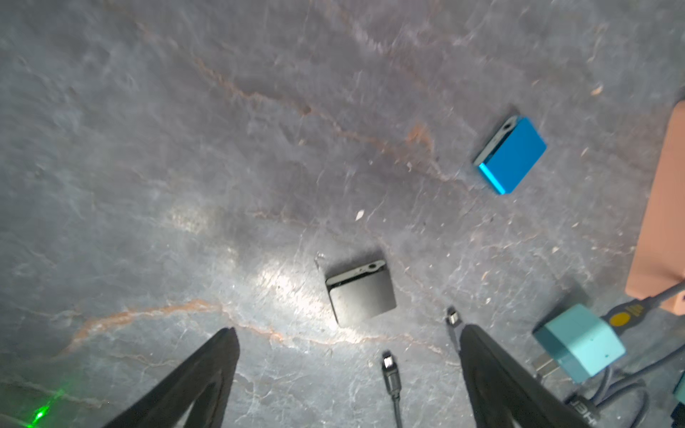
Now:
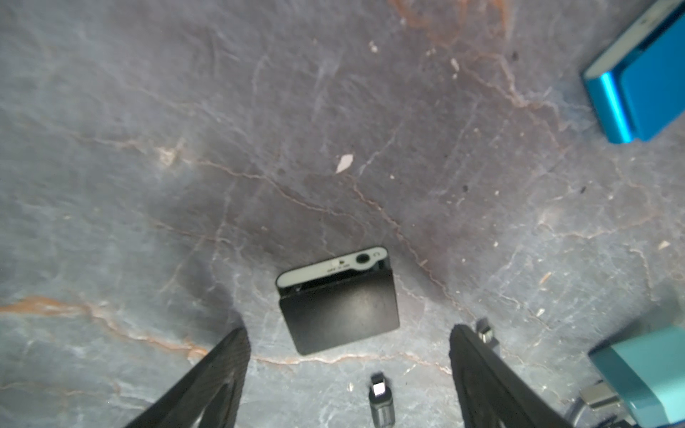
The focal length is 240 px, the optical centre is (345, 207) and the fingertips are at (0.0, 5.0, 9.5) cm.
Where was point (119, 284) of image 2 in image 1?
[239, 290]
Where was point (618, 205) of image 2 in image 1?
[516, 227]
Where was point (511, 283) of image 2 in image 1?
[463, 280]
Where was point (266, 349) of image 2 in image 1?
[316, 333]
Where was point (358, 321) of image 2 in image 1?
[372, 305]
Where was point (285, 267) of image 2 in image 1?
[329, 275]
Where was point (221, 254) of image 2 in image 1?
[295, 269]
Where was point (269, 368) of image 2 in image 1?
[317, 348]
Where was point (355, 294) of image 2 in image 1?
[369, 289]
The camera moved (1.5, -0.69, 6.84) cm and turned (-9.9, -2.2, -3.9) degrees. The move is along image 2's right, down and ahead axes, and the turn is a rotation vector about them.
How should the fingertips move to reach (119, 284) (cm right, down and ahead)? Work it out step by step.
In image 1: (239, 290)
Lens distortion: small
Without the rotation = (239, 290) rotated by (9.9, 2.2, 3.9) degrees = (250, 238)
Shift in x = 250 - 119 = 131 px
Pixels from centre = 250 - 345 = -95 px
Depth = (focal length * move right - pixels from centre * move ahead) / shift = (240 * 1.5 - (-95) * 6.84) / 131 = (360 - (-649.8)) / 131 = 1009.8 / 131 = 7.7 cm
Right of the camera: about -7.3 cm
Down from the camera: about 2.3 cm
From the fingertips = (right, down, depth) - fingertips = (-7.3, 2.3, 7.7) - (0.0, 5.0, 9.5) = (-7.3, -2.7, -1.8) cm
Would closing now pinch that exact spot? no
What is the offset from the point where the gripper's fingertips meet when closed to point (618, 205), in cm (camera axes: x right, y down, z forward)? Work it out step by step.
In image 1: (516, 227)
Lens distortion: small
Without the rotation = (516, 227) rotated by (9.9, 2.2, 3.9) degrees = (529, 198)
Shift in x = 529 - 618 = -89 px
Pixels from centre = 529 - 345 = 184 px
Depth = (focal length * move right - pixels from centre * move ahead) / shift = (240 * 1.5 - 184 * 6.84) / (-89) = (360 - 1258.56) / (-89) = -898.56 / (-89) = 10.1 cm
Right of the camera = (x - centre x) * depth / focal length = (618 - 345) * 10.1 / 240 = 11.5 cm
Down from the camera = (y - centre y) * depth / focal length = (205 - 207) * 10.1 / 240 = -0.1 cm
From the fingertips = (right, down, depth) - fingertips = (11.5, -0.1, 10.1) - (0.0, 5.0, 9.5) = (11.5, -5.1, 0.6) cm
Would closing now pinch that exact spot? no
